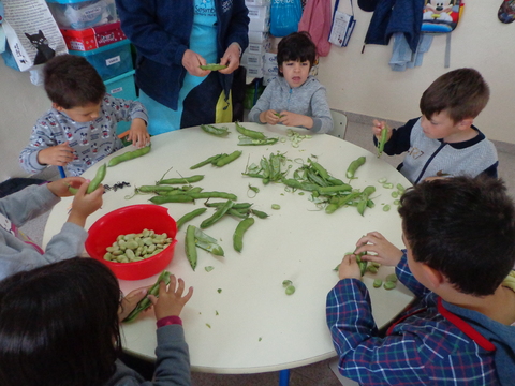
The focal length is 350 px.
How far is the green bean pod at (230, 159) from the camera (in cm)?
179.6
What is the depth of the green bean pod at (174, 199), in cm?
150.6
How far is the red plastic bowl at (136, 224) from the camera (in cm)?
124.7
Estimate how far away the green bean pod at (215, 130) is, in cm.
205.1
